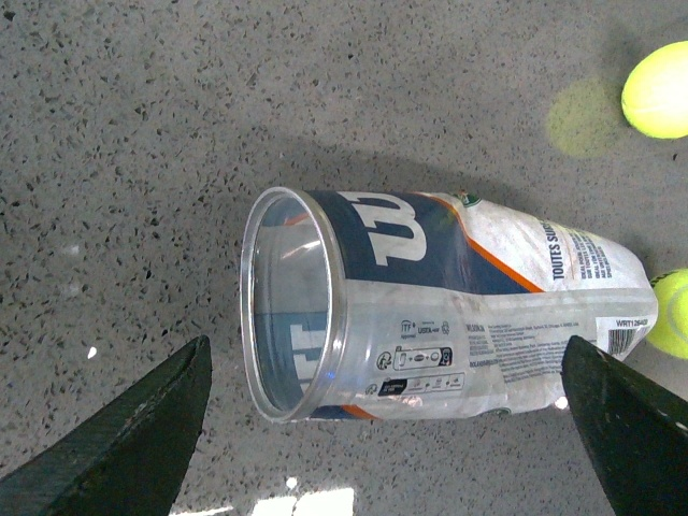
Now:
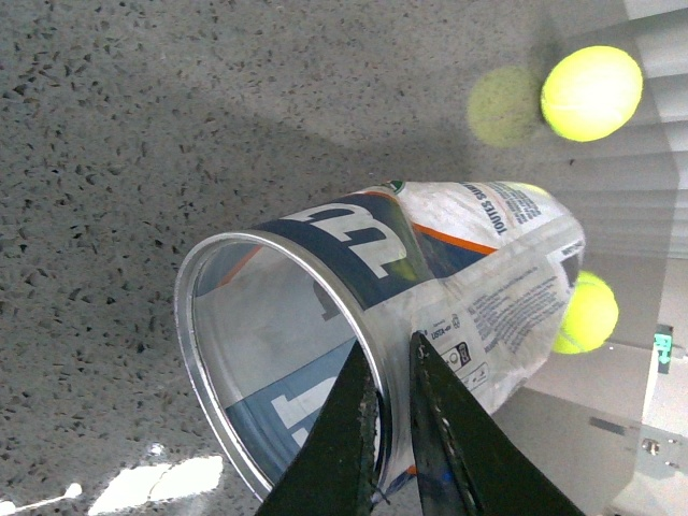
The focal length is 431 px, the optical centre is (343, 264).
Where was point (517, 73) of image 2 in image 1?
[589, 88]
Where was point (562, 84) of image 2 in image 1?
[643, 86]
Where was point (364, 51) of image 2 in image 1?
[431, 110]
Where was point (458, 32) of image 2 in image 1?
[518, 70]
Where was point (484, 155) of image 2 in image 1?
[563, 171]
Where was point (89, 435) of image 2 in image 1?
[258, 429]
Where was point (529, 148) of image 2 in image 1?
[616, 155]
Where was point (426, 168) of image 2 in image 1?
[503, 195]
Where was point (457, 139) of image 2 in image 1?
[531, 163]
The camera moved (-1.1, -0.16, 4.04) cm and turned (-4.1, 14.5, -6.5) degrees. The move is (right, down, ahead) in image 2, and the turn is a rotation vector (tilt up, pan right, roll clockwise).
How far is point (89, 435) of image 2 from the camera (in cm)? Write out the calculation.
In image 1: (258, 429)
Lens distortion: small
Without the rotation = (258, 429) rotated by (4.1, -14.5, 6.5) degrees = (122, 390)
Parallax in y = 390 - 435 = -45 px
Pixels from centre = 390 - 264 = 126 px
Depth = (focal length * move down - pixels from centre * move ahead) / parallax = (431 * (-0.16) - 126 * 4.04) / (-45) = (-68.96 - 509.04) / (-45) = -578 / (-45) = 12.8 cm
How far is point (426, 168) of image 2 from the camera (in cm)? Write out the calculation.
In image 1: (503, 195)
Lens distortion: small
Without the rotation = (503, 195) rotated by (4.1, -14.5, 6.5) degrees = (397, 180)
Parallax in x = 397 - 426 = -29 px
Pixels from centre = 397 - 343 = 54 px
Depth = (focal length * move right - pixels from centre * move ahead) / parallax = (431 * (-1.1) - 54 * 4.04) / (-29) = (-474.1 - 218.16) / (-29) = -692.26 / (-29) = 23.9 cm
